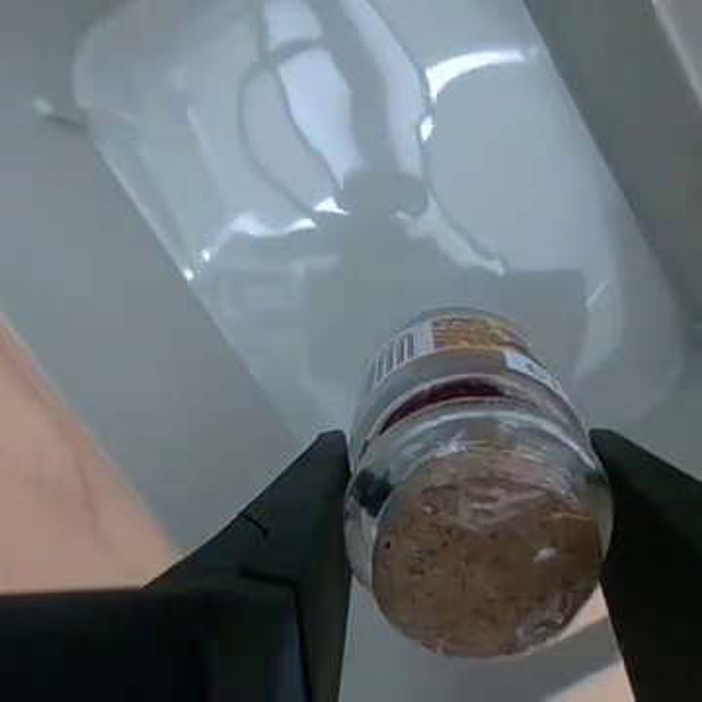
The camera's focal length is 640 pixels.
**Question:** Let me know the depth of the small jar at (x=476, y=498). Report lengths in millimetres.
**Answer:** 77 mm

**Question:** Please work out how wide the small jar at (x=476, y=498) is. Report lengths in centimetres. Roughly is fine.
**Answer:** 3 cm

